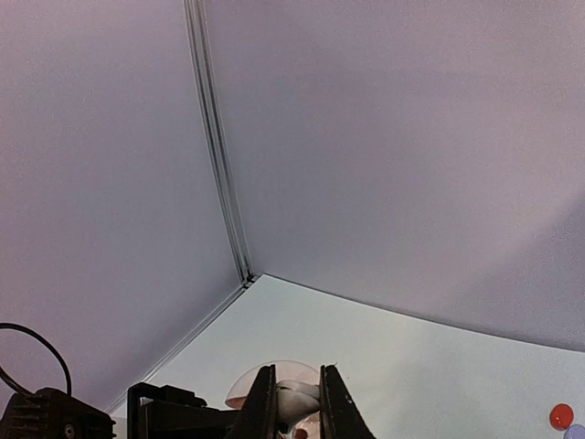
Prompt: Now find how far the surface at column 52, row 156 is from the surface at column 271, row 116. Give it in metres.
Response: 0.430 m

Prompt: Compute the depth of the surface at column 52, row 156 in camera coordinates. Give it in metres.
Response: 0.410 m

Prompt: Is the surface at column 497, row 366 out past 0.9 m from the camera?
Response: no

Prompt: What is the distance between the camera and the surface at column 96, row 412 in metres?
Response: 0.117 m

